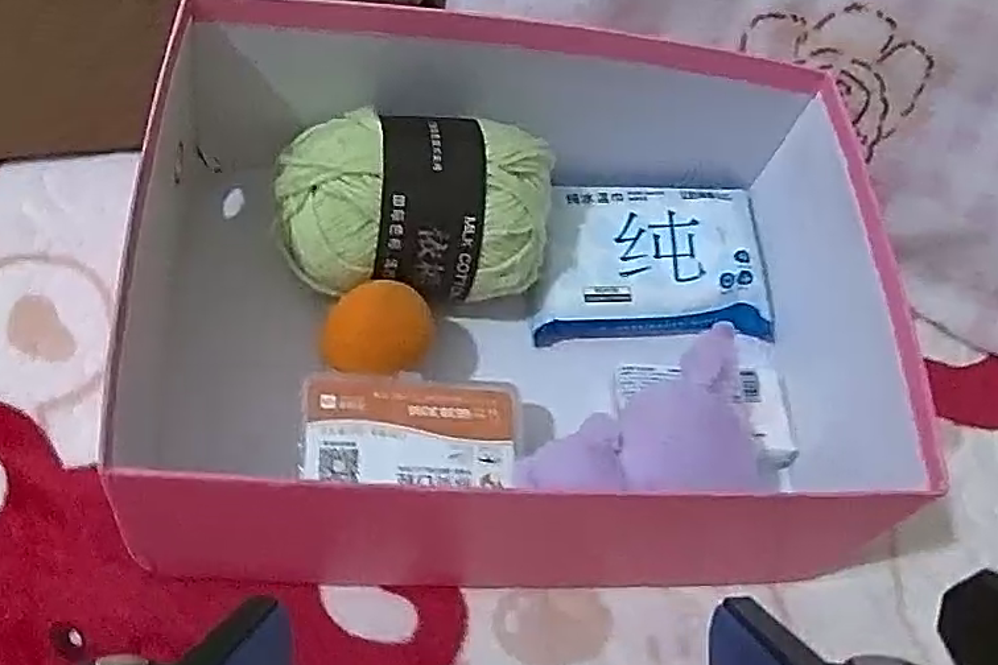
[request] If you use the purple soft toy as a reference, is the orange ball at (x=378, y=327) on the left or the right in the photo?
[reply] left
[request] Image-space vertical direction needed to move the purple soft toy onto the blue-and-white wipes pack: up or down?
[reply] up
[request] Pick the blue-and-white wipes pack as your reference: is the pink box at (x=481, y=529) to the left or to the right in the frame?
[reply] left
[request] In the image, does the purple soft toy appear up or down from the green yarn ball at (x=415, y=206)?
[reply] down
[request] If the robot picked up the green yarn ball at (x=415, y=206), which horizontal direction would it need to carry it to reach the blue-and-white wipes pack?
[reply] right
